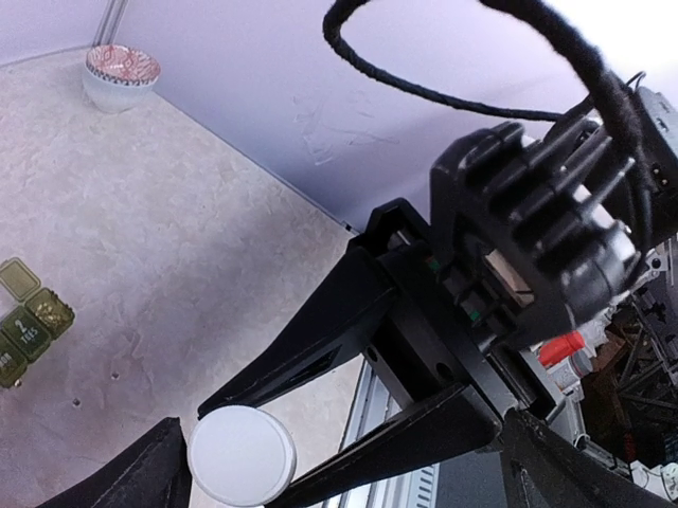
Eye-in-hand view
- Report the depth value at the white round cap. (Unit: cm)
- roughly 8.5 centimetres
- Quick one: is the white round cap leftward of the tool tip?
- yes
